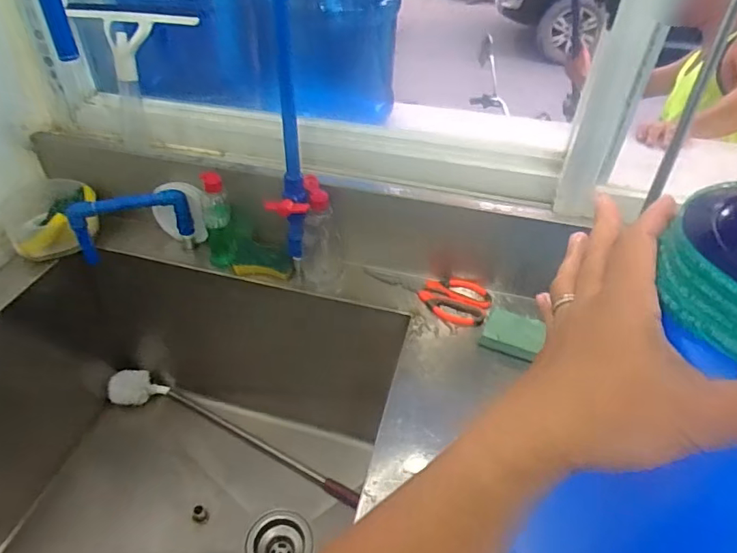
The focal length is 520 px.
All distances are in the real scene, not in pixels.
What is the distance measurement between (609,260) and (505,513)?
0.139 metres

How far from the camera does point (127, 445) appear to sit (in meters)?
1.037

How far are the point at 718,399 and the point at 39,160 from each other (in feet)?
3.292

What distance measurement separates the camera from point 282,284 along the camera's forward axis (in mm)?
861

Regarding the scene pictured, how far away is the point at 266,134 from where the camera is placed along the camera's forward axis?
903mm

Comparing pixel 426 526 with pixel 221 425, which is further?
pixel 221 425

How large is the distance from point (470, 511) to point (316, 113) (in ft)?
2.834

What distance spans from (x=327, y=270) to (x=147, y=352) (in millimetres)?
550

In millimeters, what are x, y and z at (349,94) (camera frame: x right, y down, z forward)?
(-37, -350, 980)

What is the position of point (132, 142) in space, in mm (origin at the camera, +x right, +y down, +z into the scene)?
(-411, -234, 871)

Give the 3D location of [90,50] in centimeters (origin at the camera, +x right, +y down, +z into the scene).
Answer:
(-50.5, -41.0, 90.2)

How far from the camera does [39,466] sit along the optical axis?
961mm

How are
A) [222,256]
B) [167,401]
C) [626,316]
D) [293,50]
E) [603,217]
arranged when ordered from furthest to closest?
1. [167,401]
2. [293,50]
3. [222,256]
4. [603,217]
5. [626,316]

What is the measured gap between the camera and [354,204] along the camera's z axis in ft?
2.559

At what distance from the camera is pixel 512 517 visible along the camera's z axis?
24.3 centimetres

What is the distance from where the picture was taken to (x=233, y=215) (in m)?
0.868

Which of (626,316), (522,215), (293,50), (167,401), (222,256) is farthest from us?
(167,401)

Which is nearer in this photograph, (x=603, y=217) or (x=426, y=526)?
(x=426, y=526)

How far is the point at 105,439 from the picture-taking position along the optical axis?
3.281 ft

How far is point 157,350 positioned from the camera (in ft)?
3.777

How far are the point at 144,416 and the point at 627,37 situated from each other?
3.502ft

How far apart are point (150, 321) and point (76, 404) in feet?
0.709

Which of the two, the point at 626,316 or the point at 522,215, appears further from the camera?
the point at 522,215
